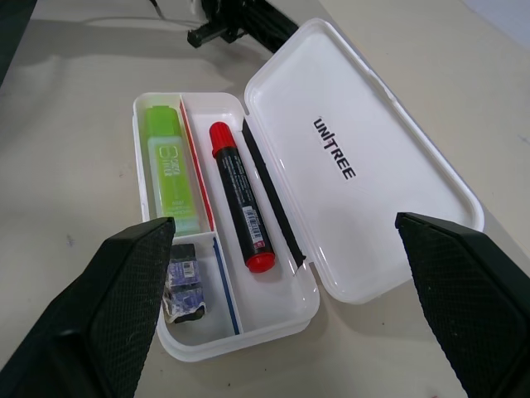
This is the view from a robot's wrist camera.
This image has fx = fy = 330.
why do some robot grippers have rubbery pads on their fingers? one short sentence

the pads add friction so objects don't slip out of the grip.

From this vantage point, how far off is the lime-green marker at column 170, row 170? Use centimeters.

22.7 centimeters

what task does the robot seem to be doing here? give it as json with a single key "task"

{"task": "packing or unpacking stationery in a pencil case"}

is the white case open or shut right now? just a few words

open, lid folded back

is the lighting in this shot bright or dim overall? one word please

dim

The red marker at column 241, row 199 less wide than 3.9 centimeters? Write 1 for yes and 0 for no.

1

